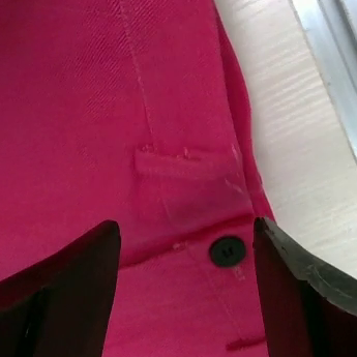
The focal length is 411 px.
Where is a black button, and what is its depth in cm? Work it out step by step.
Position in the image: (226, 251)
Endpoints: (218, 238), (237, 265)
Apparent size = √((237 - 218)² + (265 - 238)²) = 33 px
Real size ≈ 2.0 cm
Depth = focal length × real size / apparent size = 411 × 2.0 / 33 = 24.9 cm
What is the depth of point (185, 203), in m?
0.22
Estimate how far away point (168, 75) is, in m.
0.20
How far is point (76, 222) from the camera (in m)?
0.24
